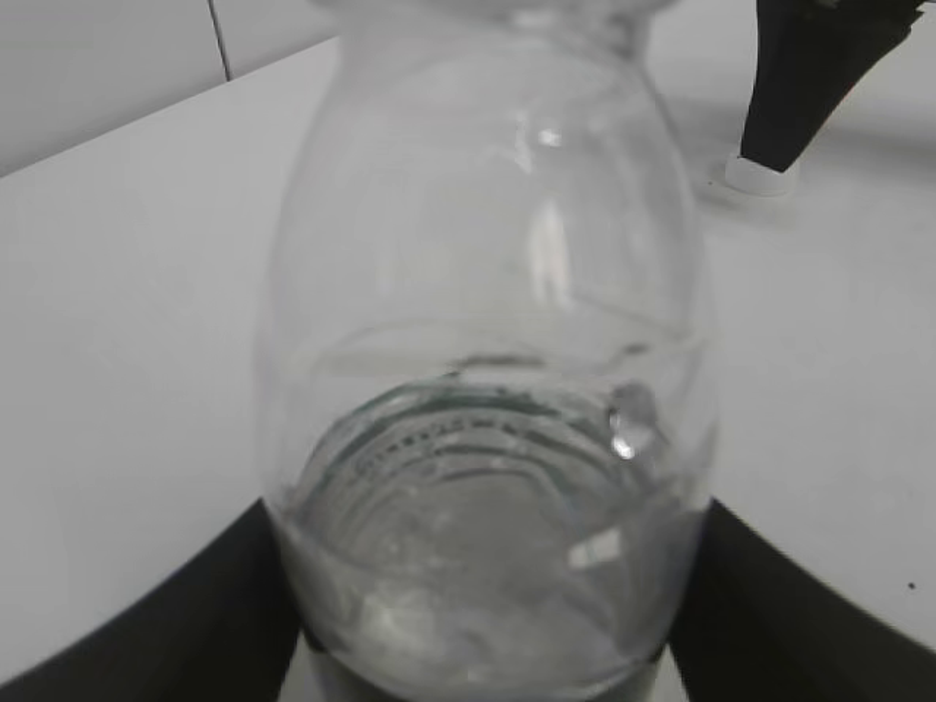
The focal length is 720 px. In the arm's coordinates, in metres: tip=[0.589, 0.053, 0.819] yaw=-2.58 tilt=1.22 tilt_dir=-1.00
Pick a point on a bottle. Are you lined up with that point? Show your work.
Bottle: at (486, 388)
Spot straight below the gripper: (488, 695)
Error right in the picture: about 0.001 m
Error up in the picture: about 0.099 m
Picture right, in the arm's axes = (cos(yaw), sin(yaw)) = (cos(-2.58), sin(-2.58)) = (-0.846, -0.533)
Picture up, in the arm's axes = (-sin(yaw), cos(yaw)) = (0.533, -0.846)
Move = error right * picture right + error up * picture up = 0.001 * (-0.846, -0.533) + 0.099 * (0.533, -0.846) = (0.052, -0.084) m
Goal = tip + move = (0.589, 0.053) + (0.052, -0.084) = (0.641, -0.031) m
Distance to move = sqrt(0.052^2 + (-0.084)^2) = 0.099 m
Lined up (within 0.02 m)? 0.099 >= 0.02, so no
